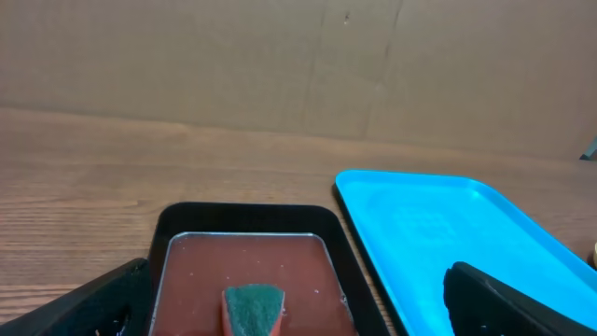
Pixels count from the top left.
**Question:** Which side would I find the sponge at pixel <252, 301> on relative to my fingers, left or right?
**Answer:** It's left for the sponge at pixel <252, 301>.

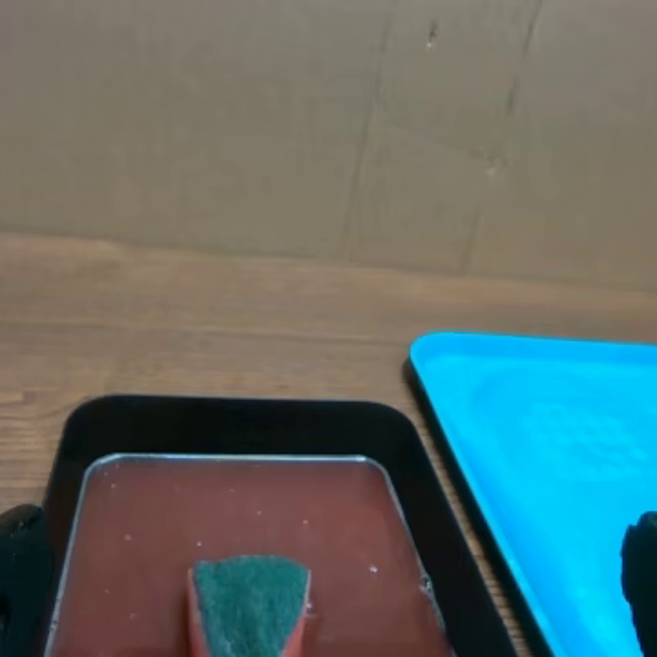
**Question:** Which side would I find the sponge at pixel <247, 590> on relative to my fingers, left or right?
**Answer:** It's left for the sponge at pixel <247, 590>.

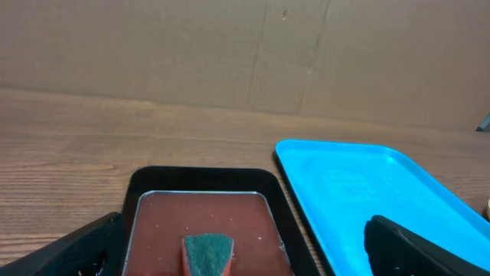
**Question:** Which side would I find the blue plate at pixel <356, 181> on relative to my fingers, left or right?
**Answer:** It's right for the blue plate at pixel <356, 181>.

